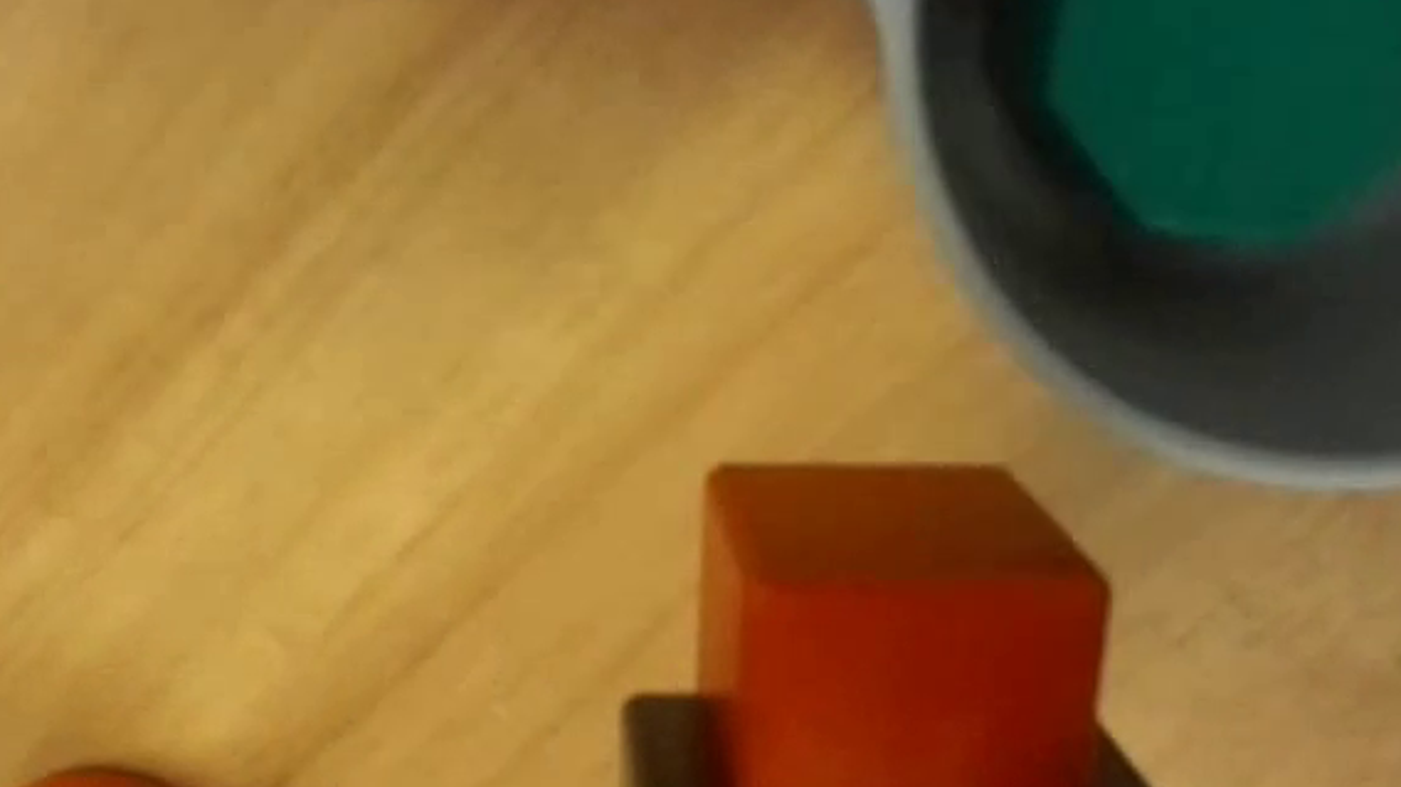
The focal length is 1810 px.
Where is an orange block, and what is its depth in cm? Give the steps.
Position in the image: (916, 721)
Endpoints: (726, 709), (1096, 709)
Apparent size = 1096 - 726 = 370 px
Real size ≈ 2.9 cm
Distance = focal length × real size / apparent size = 1810 × 2.9 / 370 = 14.2 cm
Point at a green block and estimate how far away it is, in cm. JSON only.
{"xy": [1264, 35], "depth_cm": 16.9}
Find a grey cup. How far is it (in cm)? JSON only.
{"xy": [1372, 457], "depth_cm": 16.6}
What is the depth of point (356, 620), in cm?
24.1
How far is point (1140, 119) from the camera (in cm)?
17.2
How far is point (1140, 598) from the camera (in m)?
0.233
